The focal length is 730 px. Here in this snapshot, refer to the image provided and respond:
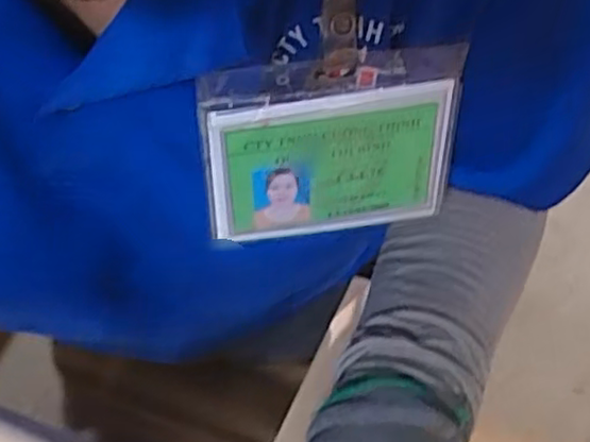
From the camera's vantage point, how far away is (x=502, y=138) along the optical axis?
0.328 metres

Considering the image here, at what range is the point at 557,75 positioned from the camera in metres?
0.315

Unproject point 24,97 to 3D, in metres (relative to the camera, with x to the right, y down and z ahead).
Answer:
(-0.092, -0.042, 0.249)

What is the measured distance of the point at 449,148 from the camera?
30.4cm

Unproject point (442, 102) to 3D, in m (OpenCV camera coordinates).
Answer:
(0.058, -0.047, 0.288)

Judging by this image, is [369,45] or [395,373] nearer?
[369,45]

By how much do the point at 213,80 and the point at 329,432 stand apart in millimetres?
141

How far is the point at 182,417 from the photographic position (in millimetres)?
616

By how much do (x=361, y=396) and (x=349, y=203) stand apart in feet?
0.260

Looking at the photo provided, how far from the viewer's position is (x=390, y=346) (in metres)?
0.314

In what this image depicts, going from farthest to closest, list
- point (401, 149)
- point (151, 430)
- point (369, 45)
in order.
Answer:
point (151, 430) → point (401, 149) → point (369, 45)

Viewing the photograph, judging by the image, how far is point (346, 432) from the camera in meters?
0.280

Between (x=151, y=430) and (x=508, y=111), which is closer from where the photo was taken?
(x=508, y=111)

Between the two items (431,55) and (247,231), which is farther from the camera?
(247,231)

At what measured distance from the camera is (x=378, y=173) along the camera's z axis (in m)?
0.300

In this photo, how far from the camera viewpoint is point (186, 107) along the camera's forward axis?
0.263m

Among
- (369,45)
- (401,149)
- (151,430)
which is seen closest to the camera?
(369,45)

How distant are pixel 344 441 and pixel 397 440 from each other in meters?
0.022

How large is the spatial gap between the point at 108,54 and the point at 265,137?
6.7cm

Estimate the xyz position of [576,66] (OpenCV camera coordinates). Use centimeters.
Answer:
(12.4, -6.8, 32.1)

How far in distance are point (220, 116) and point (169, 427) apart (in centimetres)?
41.1

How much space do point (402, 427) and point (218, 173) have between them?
4.65 inches

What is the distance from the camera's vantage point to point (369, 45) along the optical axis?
0.262 m
